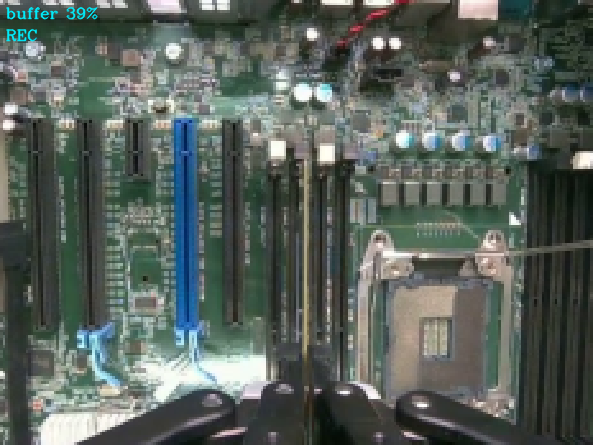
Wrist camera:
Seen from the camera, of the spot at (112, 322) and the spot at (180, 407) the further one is the spot at (112, 322).
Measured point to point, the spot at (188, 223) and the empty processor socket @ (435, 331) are 126 mm apart.
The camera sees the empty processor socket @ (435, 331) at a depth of 212 mm.
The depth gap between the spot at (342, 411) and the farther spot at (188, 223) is 85 mm.
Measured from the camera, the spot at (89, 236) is 183 mm away.
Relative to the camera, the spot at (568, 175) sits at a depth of 211 mm.
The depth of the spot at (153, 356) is 196 mm.
